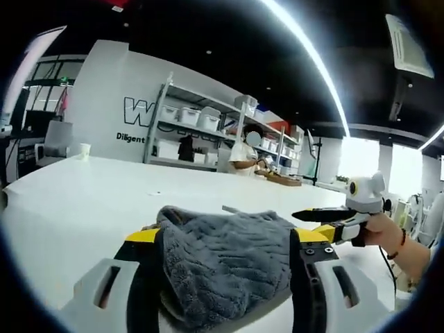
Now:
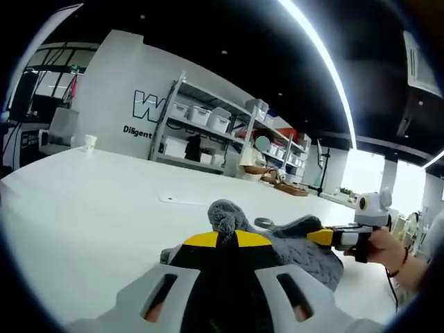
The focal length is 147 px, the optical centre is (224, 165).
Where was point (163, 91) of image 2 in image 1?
[152, 95]
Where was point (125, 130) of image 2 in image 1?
[118, 137]
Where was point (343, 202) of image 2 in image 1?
[339, 190]
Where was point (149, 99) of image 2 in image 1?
[139, 104]
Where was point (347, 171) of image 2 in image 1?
[343, 158]
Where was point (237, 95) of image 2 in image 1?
[225, 93]
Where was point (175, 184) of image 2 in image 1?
[166, 182]
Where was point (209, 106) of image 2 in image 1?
[198, 106]
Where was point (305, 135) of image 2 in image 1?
[297, 127]
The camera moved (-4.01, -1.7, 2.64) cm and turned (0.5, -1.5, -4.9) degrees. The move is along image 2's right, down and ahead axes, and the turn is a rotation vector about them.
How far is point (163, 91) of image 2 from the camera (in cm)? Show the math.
Same point in image 1: (152, 95)
Lens distortion: too large to triangulate
Depth by eye ~ 218.7 cm
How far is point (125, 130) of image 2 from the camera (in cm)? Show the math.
Same point in image 1: (118, 137)
Lens distortion: too large to triangulate
Depth by eye ~ 197.3 cm
